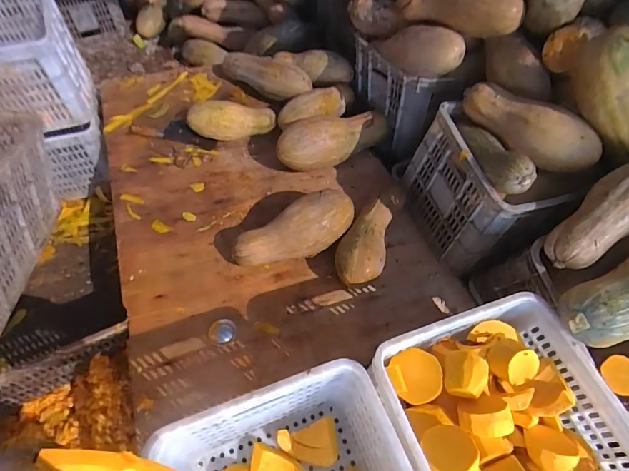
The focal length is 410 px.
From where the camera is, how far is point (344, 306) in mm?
1017

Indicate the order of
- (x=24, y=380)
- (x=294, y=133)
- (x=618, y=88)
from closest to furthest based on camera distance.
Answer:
(x=618, y=88)
(x=24, y=380)
(x=294, y=133)

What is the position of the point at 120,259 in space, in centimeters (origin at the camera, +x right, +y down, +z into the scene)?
(-51.2, 6.3, 107.6)

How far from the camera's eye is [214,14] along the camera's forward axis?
1712 mm

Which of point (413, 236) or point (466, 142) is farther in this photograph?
point (413, 236)

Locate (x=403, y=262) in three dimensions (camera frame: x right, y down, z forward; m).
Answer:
(0.242, 0.075, 1.107)

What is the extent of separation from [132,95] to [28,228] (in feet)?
2.08

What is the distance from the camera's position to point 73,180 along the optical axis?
4.566 feet

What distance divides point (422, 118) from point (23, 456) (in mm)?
1145

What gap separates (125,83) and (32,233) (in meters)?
0.66

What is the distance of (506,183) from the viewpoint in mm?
842

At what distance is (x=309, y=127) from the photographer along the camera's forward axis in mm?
1132

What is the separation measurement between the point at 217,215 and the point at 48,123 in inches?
23.48

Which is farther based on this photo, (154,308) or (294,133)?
(294,133)

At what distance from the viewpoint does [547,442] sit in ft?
2.32

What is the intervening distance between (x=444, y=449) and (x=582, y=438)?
12.29 inches

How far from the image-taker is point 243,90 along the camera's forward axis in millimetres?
1409

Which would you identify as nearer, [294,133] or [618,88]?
[618,88]

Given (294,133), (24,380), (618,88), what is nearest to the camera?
(618,88)

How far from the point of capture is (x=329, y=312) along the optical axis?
1.01 meters

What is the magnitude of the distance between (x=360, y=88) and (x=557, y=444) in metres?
1.12

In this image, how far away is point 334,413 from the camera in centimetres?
87.8

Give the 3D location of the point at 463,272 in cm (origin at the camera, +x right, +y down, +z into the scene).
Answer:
(38.2, 9.6, 104.5)
